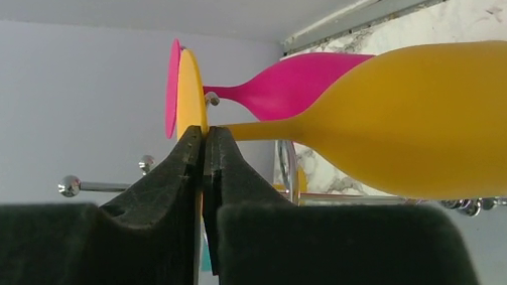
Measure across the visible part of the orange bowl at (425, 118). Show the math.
True size ≈ 6.6 cm
Opposite edges: (384, 53), (392, 193)
Size in pixels = sqrt((392 - 384)^2 + (193 - 53)^2) = 140 px
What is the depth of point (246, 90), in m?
0.30
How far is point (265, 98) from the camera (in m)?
0.30
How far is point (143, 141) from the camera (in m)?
0.76
